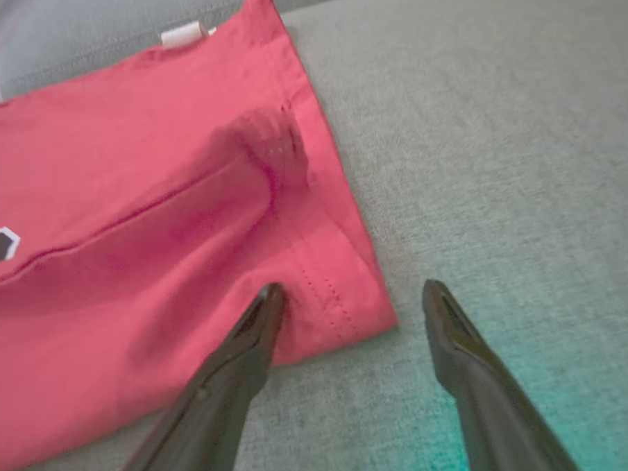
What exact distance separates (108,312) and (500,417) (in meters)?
0.117

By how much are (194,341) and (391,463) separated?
65mm

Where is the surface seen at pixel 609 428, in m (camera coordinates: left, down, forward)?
(-0.077, 0.050, 0.076)

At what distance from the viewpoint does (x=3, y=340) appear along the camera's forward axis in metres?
0.121

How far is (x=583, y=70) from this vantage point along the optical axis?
0.497ft

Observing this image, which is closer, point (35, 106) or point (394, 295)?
point (394, 295)

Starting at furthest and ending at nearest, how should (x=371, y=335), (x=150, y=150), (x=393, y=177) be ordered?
(x=150, y=150)
(x=393, y=177)
(x=371, y=335)

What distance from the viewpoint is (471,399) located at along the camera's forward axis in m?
0.066

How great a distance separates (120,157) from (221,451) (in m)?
0.155

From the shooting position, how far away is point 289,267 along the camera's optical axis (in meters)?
0.109

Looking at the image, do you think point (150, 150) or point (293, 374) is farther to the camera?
point (150, 150)

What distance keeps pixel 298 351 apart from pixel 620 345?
9.3cm

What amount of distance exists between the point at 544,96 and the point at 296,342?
0.149 meters

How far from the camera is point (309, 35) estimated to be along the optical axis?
21.9 cm

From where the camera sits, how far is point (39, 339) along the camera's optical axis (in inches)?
4.64

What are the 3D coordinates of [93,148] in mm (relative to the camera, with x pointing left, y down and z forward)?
(112, -44, 187)

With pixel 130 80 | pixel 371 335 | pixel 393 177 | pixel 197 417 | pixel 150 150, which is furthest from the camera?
pixel 130 80

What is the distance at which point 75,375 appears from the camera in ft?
0.339

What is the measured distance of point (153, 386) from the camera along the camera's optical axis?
0.094 metres

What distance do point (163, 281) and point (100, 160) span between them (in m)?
0.101

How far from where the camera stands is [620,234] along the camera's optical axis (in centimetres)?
10.3

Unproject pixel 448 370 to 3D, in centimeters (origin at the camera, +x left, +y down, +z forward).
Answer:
(-3.2, 3.3, 7.7)
